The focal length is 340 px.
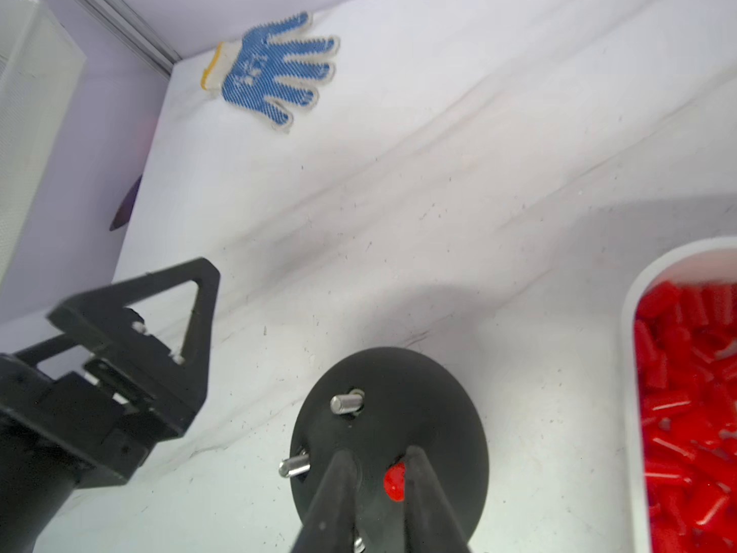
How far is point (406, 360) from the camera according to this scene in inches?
8.08

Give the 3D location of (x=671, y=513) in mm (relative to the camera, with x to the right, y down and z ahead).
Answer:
(169, 124, 188)

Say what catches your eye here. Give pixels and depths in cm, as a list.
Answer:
- white tray (631, 315): 17.6 cm

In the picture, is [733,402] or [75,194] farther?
[75,194]

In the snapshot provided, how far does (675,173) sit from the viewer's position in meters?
0.244

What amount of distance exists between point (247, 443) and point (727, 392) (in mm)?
361

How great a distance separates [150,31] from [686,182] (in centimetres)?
73.4

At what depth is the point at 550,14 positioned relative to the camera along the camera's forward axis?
0.317 metres

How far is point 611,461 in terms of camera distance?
0.217 meters

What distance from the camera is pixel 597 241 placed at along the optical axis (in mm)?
253

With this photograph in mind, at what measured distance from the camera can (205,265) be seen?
0.198 m

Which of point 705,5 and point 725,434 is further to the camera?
point 705,5

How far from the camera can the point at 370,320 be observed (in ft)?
1.022

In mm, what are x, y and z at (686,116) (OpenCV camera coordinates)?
(238, -111, 250)

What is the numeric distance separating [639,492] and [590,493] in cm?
7.2

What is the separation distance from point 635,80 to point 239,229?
408 mm

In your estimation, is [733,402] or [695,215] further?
[695,215]

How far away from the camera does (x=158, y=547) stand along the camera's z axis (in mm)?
339
